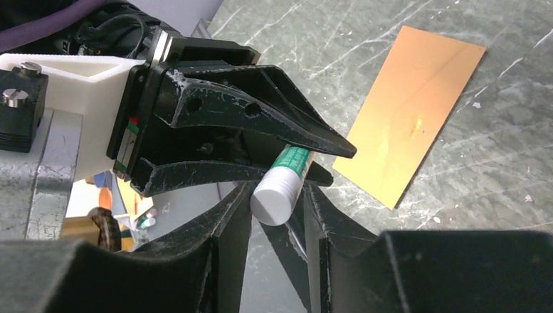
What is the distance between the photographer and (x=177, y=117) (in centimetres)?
13.0

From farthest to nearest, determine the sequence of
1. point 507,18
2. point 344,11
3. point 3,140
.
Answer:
point 344,11
point 507,18
point 3,140

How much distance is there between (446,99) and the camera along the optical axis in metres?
0.36

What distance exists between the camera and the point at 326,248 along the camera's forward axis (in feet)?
0.23

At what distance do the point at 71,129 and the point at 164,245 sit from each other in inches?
2.57

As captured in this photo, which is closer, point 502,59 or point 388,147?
point 502,59

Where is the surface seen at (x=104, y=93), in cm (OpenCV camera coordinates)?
(-6.9, -2.5, 12.7)

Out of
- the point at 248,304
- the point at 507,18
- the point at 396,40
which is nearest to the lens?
the point at 507,18

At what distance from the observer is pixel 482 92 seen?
336mm

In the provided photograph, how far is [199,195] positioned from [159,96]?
580mm

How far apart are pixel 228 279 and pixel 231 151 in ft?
0.34

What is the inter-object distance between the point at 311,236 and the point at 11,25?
16.1 cm

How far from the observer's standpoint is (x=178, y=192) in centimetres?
74.4

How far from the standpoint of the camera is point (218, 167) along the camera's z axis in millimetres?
172

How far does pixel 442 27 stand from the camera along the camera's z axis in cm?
36.6

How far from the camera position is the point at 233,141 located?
193mm

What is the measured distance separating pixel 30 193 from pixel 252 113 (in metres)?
0.10

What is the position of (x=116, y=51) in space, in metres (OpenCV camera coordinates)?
(-0.084, -0.055, 0.164)

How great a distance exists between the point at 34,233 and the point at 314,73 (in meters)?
0.45

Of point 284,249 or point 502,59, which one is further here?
point 284,249

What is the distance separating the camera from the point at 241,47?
0.19 m

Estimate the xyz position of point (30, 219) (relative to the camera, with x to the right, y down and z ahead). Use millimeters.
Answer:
(-75, 19, 98)
